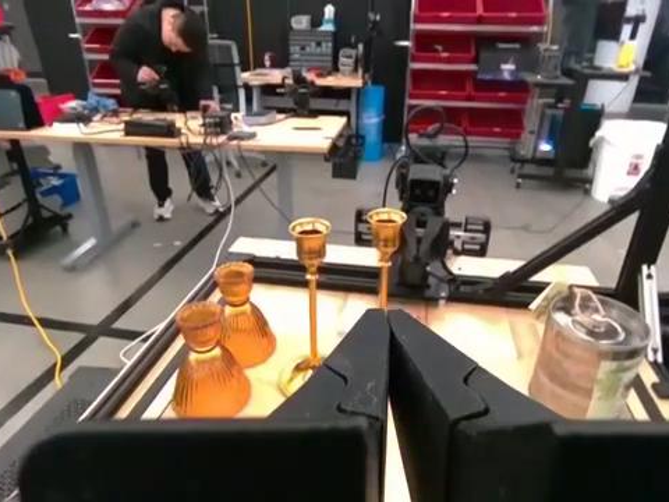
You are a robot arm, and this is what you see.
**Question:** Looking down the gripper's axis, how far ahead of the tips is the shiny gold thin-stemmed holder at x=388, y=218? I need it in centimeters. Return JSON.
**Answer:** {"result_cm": 26.9}

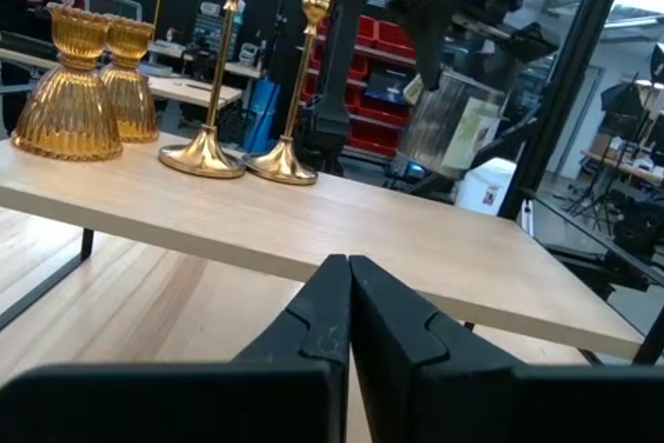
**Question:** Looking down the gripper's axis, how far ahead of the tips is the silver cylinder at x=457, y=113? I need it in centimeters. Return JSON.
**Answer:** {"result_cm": 34.4}

